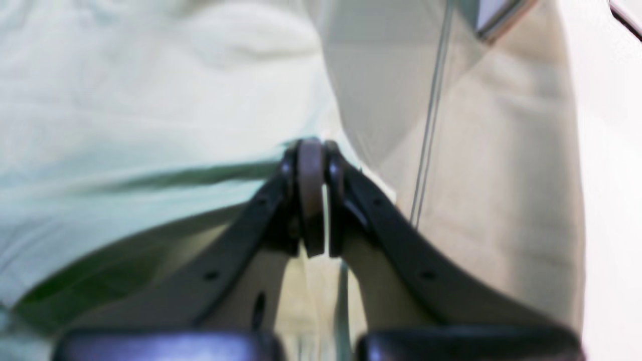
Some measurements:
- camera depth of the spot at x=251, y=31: 24.8 centimetres.
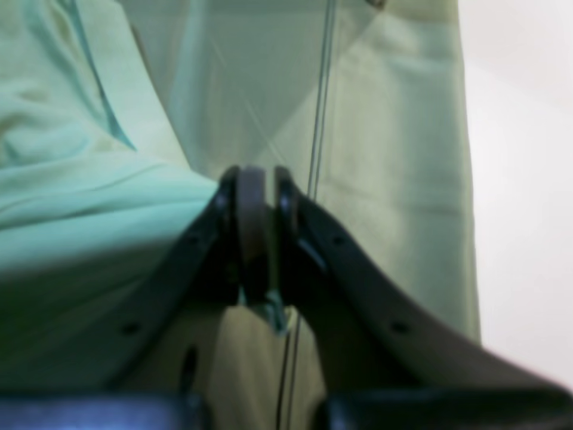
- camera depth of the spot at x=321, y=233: 8.5 centimetres.
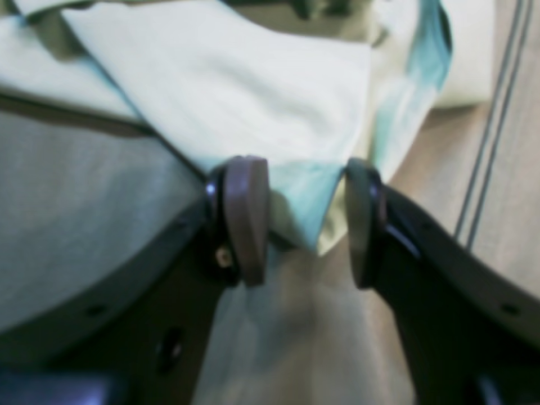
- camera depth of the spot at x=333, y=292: 13.2 centimetres.
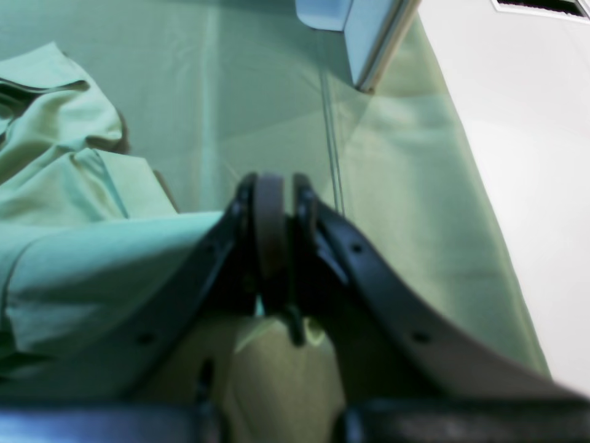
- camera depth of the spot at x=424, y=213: 33.5 centimetres.
